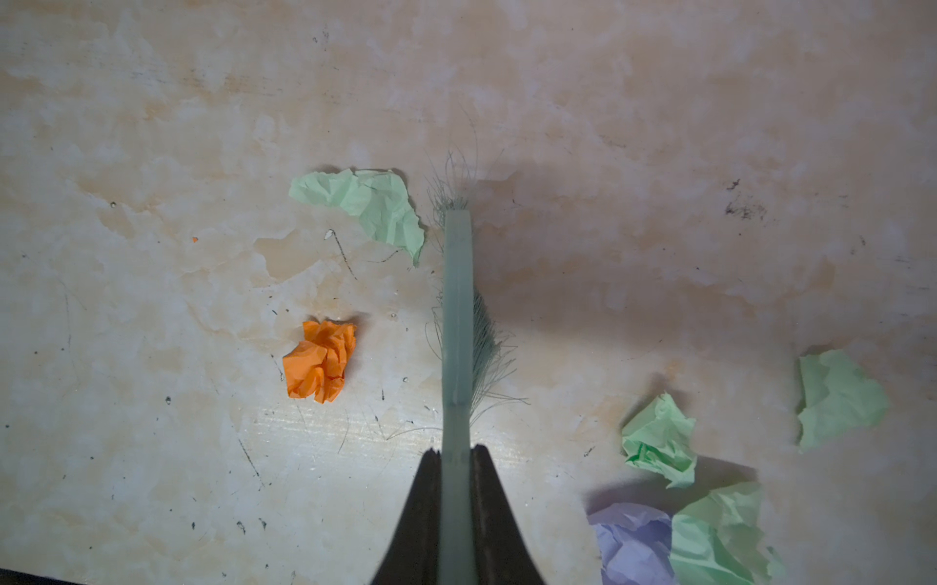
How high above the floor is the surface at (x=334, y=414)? 0.0 cm.
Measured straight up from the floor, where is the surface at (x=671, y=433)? 1.6 cm.
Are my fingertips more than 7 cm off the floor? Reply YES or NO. YES.
